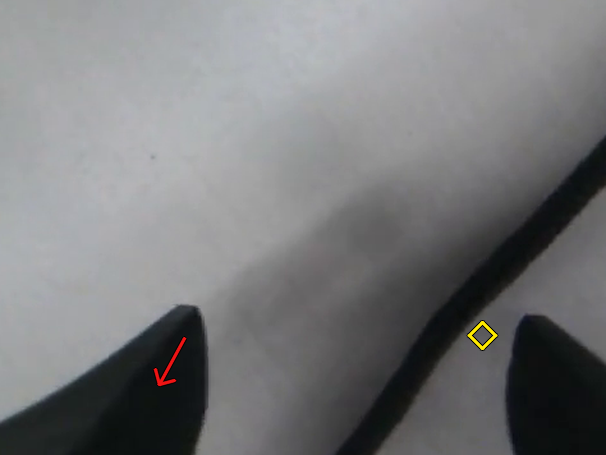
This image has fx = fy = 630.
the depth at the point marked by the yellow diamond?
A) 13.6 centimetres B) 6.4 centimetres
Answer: A) 13.6 centimetres
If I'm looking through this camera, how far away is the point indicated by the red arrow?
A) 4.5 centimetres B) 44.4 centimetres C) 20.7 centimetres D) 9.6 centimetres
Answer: D) 9.6 centimetres
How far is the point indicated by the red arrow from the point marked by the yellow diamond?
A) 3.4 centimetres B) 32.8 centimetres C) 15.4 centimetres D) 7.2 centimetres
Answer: D) 7.2 centimetres
